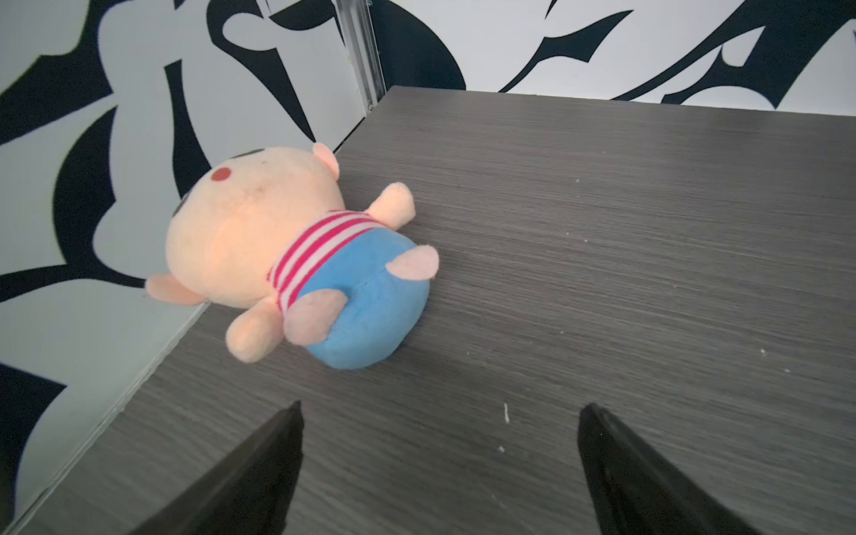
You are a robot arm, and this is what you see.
**How far in front of the tool tip does the pink plush pig near <278, 241> sit along the gripper's axis, ignoring sideways offset? (Unit: centimetres)**
~9.3 centimeters

**left or right of the gripper, the pink plush pig near <278, 241>?**
Left

**Give the up/down error between the gripper's forward axis and the pink plush pig near <278, 241>, measured in the wrist camera view. (Unit: centimetres)**
Up: 2.0 centimeters

